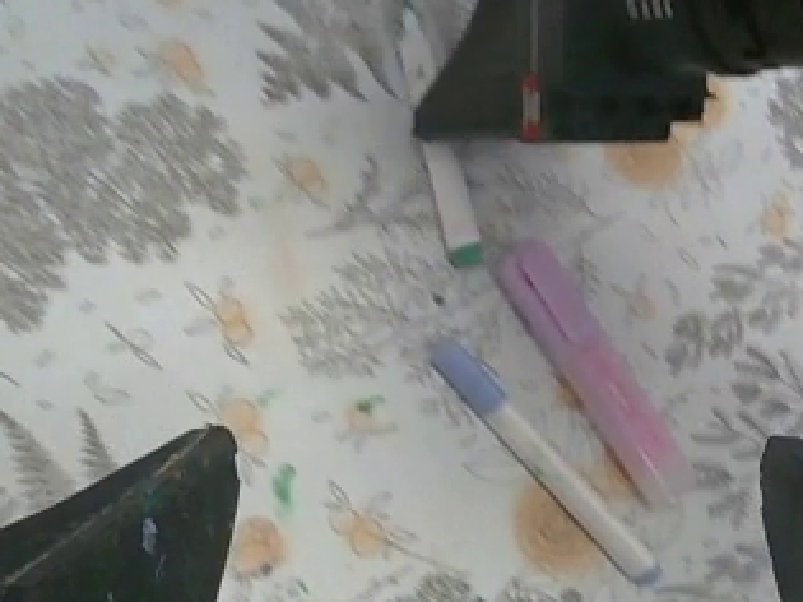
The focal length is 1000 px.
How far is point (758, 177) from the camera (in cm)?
46.4
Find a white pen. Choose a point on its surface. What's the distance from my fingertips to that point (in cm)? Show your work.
Where the fingertips would meet: at (496, 457), depth ~ 14.9 cm
White pen: at (460, 366), depth ~ 37.2 cm
Forward = object depth - fingertip depth = 37.2 - 14.9 = 22.3 cm
Right of the fingertips ~ -1.5 cm
Down from the fingertips ~ -0.7 cm
Total distance = sqrt(forward**2 + right**2 + down**2) = sqrt(22.3**2 + (-1.5)**2 + (-0.7)**2) = 22.4 cm
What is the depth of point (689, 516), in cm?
40.9
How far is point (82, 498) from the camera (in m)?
0.112
